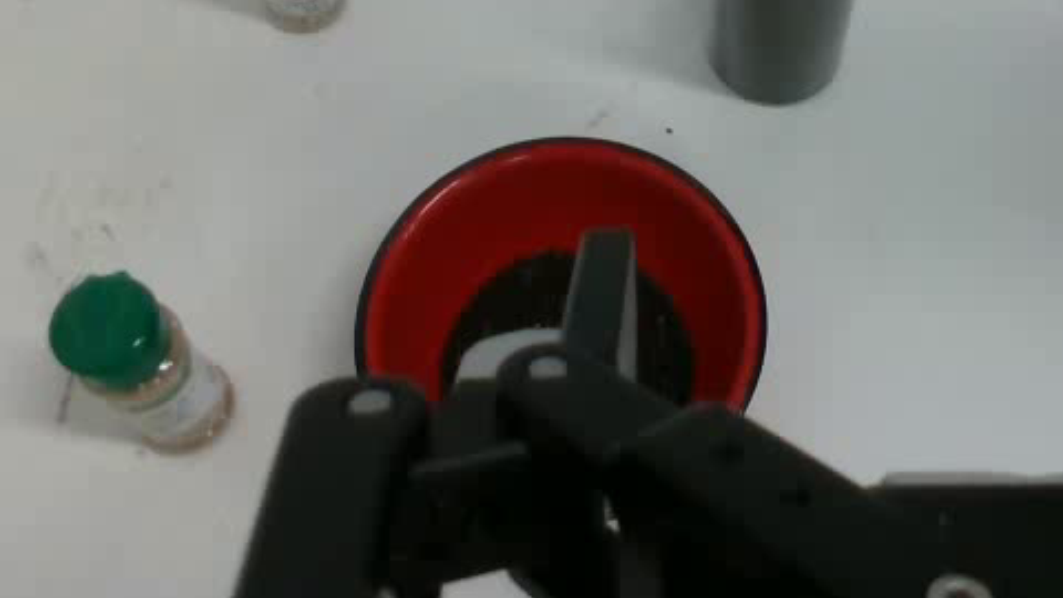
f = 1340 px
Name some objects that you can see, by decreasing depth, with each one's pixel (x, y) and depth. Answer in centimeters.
- red bowl: [503, 207]; 55.4 cm
- spice bottle: [116, 337]; 45.2 cm

